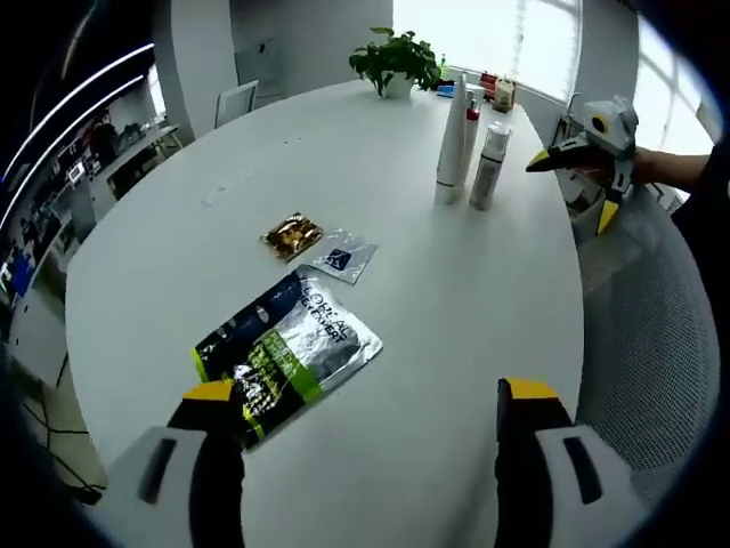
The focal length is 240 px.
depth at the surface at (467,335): 204 millimeters.
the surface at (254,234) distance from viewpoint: 289 millimeters.
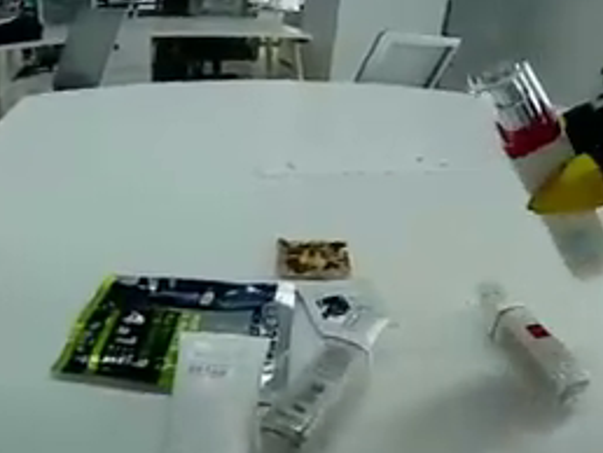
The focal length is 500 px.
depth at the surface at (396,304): 390 millimeters.
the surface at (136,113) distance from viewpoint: 854 millimeters.
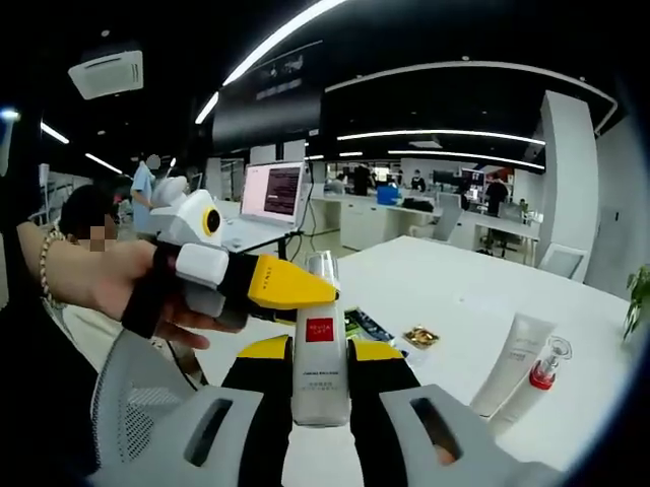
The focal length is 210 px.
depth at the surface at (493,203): 2960 millimeters.
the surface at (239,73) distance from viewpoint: 1804 millimeters.
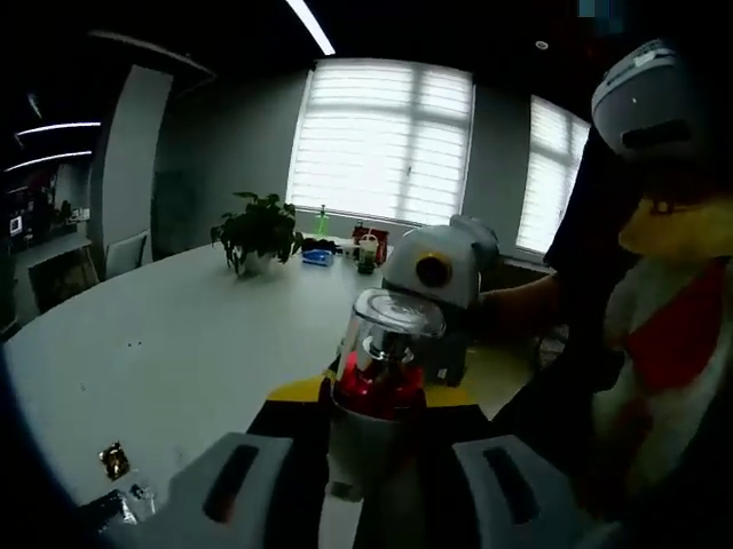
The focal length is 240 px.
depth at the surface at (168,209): 2467 millimeters.
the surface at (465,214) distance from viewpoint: 2187 millimeters.
